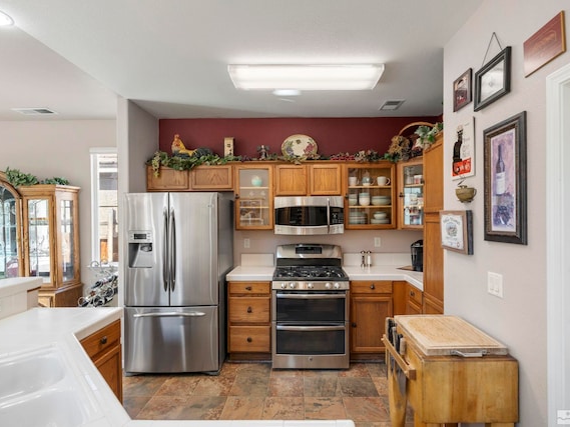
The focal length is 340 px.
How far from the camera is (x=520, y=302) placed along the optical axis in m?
1.43

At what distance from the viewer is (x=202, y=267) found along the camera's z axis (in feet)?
10.5

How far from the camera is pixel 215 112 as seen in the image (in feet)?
12.2

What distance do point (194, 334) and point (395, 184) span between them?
2531 millimetres

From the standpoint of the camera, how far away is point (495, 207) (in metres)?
1.59

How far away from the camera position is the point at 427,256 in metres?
2.56

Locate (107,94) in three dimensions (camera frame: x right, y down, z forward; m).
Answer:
(-1.73, -1.17, 3.37)

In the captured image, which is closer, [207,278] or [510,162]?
[510,162]

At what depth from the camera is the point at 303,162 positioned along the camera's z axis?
366cm

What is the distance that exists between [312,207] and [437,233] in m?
1.45

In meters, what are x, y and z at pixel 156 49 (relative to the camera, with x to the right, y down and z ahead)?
(-0.86, -1.11, 2.31)

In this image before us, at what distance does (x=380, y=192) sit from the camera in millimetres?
3691

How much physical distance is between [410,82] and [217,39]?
1644 millimetres

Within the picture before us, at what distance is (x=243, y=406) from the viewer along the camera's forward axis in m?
2.65

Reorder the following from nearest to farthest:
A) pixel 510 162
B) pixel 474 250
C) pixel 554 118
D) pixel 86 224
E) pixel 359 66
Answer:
1. pixel 554 118
2. pixel 510 162
3. pixel 474 250
4. pixel 359 66
5. pixel 86 224

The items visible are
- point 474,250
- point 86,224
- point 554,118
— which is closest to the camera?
point 554,118

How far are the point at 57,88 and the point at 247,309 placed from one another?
2.74m

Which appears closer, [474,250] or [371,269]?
[474,250]

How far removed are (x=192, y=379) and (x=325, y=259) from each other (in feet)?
5.80

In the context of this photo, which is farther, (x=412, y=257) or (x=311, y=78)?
(x=412, y=257)

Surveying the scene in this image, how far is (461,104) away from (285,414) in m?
2.47

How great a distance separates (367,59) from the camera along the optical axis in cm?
244

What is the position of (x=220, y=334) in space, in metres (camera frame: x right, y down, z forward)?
(-0.62, 1.17, 3.29)
